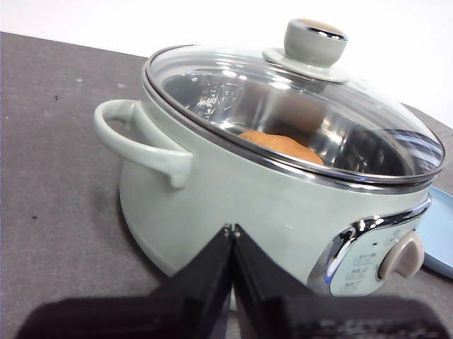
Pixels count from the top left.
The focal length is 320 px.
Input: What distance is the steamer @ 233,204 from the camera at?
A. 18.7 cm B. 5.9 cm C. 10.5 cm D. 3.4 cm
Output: A. 18.7 cm
